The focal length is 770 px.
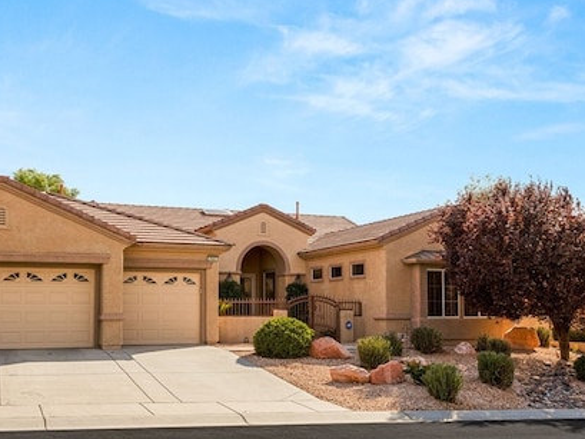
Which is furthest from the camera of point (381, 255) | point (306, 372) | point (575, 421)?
point (381, 255)

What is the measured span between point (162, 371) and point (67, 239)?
202 inches

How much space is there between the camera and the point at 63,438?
11152 mm

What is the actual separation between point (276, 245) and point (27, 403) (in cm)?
1847

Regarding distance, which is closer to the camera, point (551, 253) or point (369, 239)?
point (551, 253)

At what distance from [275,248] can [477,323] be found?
877 centimetres

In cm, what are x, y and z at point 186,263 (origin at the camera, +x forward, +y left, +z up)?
(2367, 327, -137)

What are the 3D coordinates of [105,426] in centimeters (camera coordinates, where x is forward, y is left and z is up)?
(1236, 304, -337)

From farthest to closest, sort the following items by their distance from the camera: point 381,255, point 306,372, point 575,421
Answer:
point 381,255, point 306,372, point 575,421

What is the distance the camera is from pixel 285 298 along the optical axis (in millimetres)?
31290

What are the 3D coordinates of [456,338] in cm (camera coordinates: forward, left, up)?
(2703, -564, -409)

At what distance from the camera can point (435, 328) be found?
26.5 meters

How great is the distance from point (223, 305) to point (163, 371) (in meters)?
7.56

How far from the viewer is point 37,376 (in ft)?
54.9

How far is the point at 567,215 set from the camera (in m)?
20.0

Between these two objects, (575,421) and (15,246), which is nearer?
(575,421)

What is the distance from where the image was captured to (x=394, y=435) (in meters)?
12.6

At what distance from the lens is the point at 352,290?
93.6 feet

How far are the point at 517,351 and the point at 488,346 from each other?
8.88 ft

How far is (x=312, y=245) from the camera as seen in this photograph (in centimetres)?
3274

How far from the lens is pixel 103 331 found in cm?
2119

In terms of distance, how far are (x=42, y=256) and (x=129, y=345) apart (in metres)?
3.85

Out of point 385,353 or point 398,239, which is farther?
point 398,239
